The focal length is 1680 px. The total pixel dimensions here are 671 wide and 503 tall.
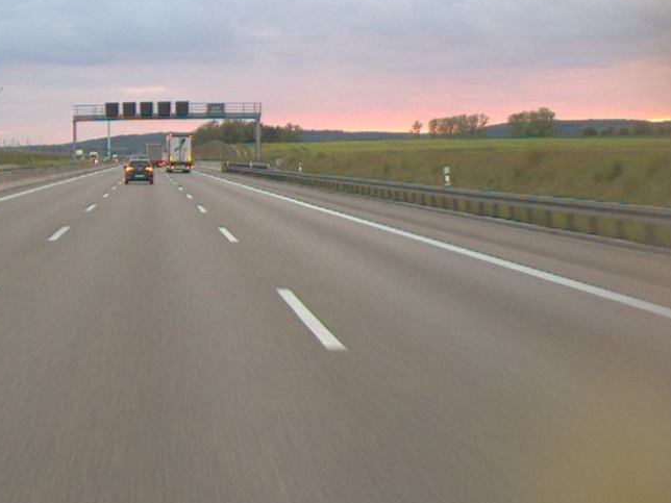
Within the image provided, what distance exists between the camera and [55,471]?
8132 mm

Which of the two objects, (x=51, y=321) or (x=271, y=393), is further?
(x=51, y=321)

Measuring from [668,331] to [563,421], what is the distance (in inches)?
220

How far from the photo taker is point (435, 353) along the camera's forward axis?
43.8ft

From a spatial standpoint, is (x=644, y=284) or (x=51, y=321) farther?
(x=644, y=284)

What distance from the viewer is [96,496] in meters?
7.63

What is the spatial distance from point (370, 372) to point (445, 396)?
1246mm

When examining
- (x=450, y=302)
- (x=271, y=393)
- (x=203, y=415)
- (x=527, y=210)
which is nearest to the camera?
(x=203, y=415)

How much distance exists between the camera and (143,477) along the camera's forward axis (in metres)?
8.04

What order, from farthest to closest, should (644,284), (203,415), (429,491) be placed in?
(644,284)
(203,415)
(429,491)

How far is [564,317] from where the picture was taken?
16.8 meters

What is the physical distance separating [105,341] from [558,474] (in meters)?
6.31

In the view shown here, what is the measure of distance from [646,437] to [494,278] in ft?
40.4

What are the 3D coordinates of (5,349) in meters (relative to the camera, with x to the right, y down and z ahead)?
(-2.60, 0.74, 13.20)

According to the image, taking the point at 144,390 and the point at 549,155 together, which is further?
the point at 549,155

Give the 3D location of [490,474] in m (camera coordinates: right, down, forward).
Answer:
(0.74, 1.02, 8.28)

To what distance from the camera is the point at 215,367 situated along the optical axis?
12.3m

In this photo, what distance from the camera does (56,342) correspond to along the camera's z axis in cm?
1380

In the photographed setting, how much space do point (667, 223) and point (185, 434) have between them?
24394 millimetres

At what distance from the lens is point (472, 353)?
1343 cm

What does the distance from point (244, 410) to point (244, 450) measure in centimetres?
133

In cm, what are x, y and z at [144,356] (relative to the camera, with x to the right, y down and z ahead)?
(-146, 77, 1285)

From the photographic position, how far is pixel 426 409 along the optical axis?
10.4 meters
